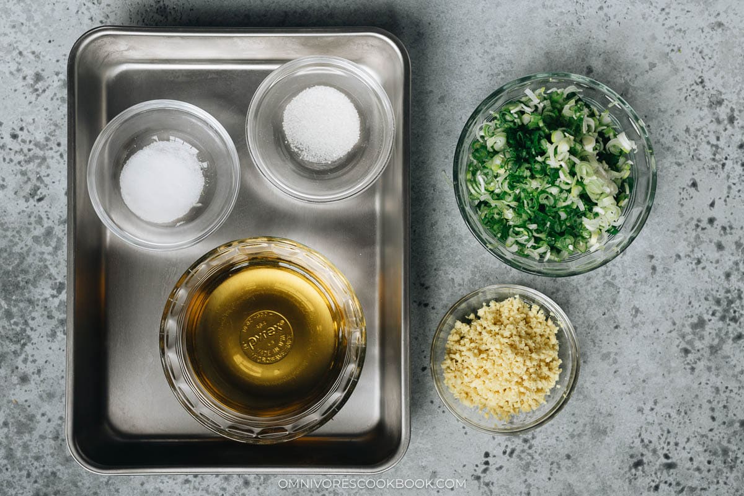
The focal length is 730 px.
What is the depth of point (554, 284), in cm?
43.8
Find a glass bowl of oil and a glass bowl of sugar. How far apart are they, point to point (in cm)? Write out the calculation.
Glass bowl of oil: pixel (263, 340), depth ≈ 41.0 cm
Glass bowl of sugar: pixel (163, 175), depth ≈ 40.7 cm
Difference across the image ≈ 10.7 cm
Depth difference = 41.0 − 40.7 = 0.3 cm
Distance = √(difference across the image² + depth difference²) = √(10.7² + 0.3²) = 10.7 cm
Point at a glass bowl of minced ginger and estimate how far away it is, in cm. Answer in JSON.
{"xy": [504, 360], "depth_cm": 40.7}
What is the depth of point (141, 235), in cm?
41.2
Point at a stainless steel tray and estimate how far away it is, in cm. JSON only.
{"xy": [144, 280], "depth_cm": 41.5}
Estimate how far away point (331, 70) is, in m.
0.413
